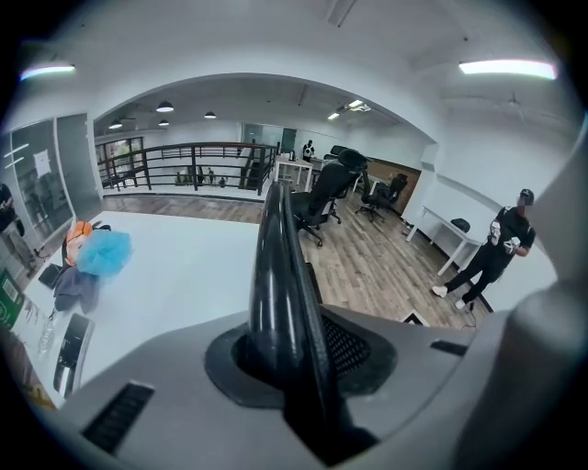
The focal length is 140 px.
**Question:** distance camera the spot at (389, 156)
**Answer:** 3.66 metres

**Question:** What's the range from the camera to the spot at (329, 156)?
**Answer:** 2.32 metres

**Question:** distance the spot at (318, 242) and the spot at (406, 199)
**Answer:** 3.33 metres

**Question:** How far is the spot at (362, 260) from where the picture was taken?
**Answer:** 1.66 metres

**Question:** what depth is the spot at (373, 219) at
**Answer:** 2.88 metres

